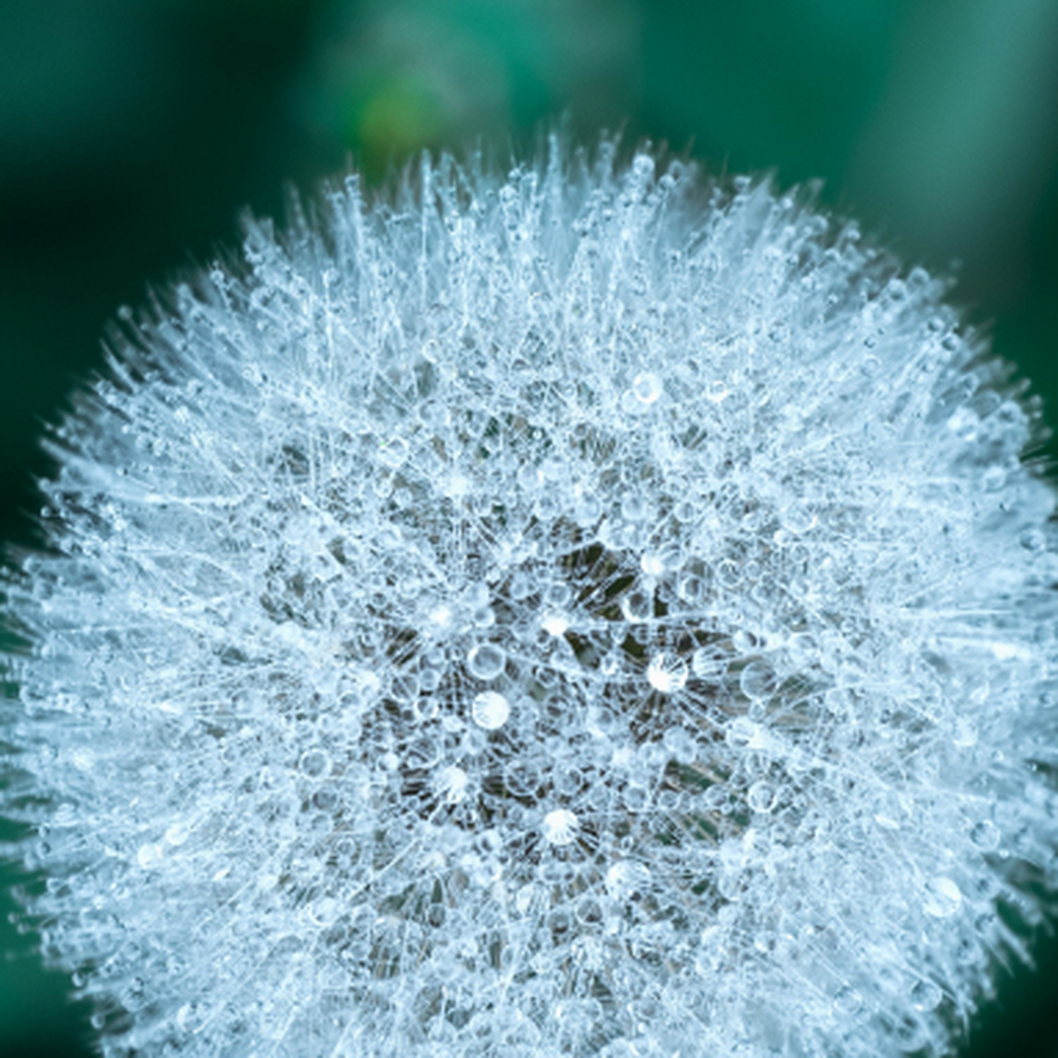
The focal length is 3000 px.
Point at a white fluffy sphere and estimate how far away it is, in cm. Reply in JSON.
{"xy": [548, 691], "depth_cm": 10.8}
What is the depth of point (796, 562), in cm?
11.0
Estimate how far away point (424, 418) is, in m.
0.110
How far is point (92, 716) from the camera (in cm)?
10.9
